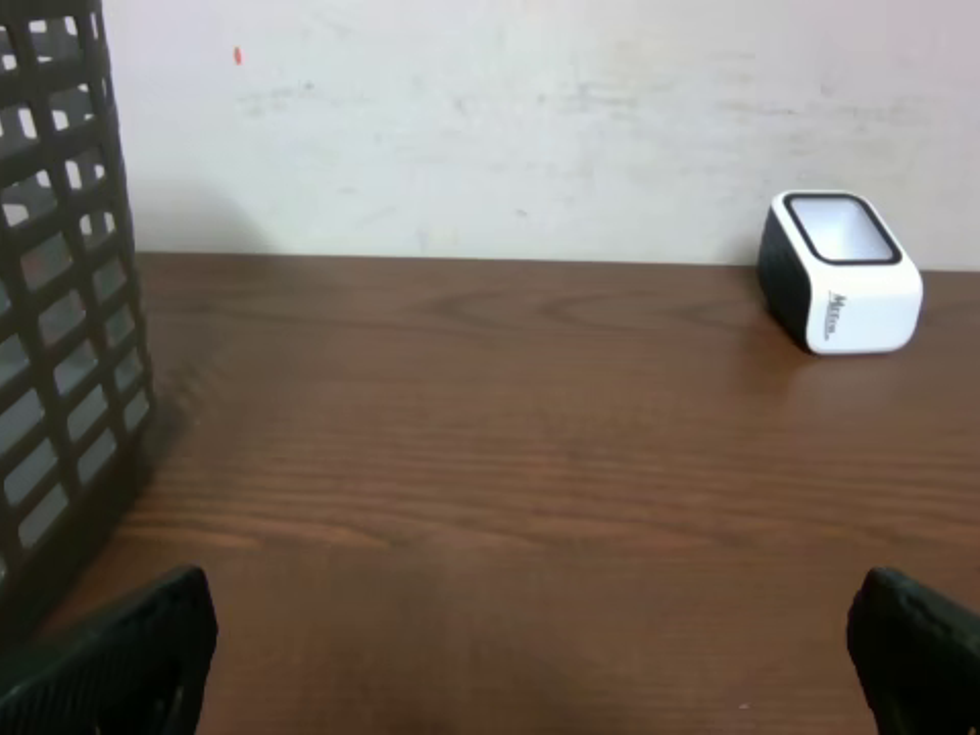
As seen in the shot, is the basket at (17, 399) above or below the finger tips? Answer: above
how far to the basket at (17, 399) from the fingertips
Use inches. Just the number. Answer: 8.2
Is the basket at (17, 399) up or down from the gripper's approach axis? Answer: down
